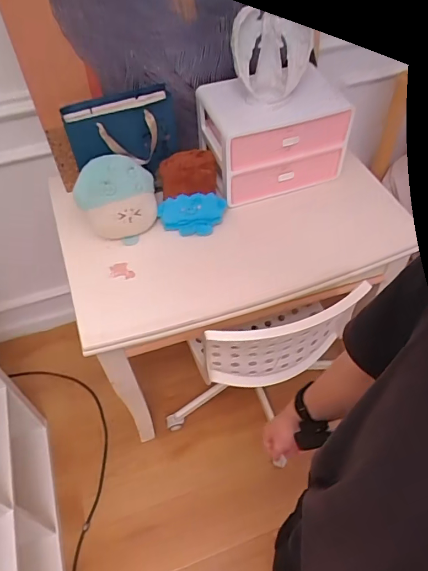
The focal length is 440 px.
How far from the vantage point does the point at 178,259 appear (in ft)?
3.999

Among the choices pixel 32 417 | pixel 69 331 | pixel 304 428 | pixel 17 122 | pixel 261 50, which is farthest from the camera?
pixel 69 331

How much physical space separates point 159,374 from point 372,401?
4.183ft

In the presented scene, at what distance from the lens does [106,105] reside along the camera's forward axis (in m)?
1.070

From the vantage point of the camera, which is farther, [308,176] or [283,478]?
[283,478]

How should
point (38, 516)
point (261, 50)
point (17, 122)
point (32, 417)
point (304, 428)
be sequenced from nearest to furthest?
point (304, 428) → point (261, 50) → point (17, 122) → point (38, 516) → point (32, 417)

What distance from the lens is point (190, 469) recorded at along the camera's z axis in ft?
4.865

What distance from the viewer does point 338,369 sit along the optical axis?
619 millimetres

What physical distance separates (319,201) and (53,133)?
2.479ft

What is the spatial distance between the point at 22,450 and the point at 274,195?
1.162 meters

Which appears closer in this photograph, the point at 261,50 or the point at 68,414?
the point at 261,50

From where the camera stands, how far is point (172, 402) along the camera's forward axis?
5.426 ft

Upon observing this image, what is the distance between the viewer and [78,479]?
1.489 metres

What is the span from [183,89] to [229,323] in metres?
0.630

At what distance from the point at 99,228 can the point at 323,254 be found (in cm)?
66.3

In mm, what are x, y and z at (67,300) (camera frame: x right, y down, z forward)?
(-603, 60, 1821)

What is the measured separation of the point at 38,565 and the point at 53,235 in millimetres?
1069

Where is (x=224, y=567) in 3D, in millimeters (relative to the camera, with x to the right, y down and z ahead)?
(32, 848, 1334)

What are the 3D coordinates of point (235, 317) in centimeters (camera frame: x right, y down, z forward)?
(5.2, 7.6, 106.5)

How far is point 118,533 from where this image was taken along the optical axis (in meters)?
1.349

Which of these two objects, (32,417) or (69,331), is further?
(69,331)

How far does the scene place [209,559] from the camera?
133.6 centimetres

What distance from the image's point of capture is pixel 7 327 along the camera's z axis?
5.906 feet
